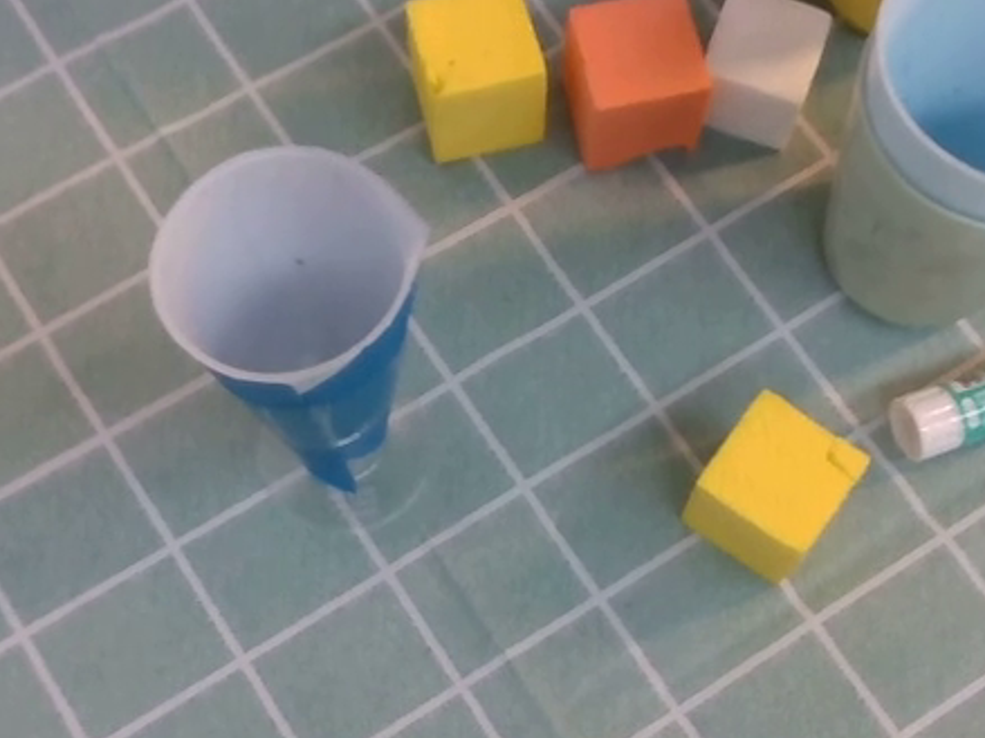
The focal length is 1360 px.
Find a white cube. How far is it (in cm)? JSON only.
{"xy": [763, 59], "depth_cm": 41.5}
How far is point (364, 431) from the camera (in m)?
0.35
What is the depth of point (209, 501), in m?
0.40
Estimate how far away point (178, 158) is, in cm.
43.0
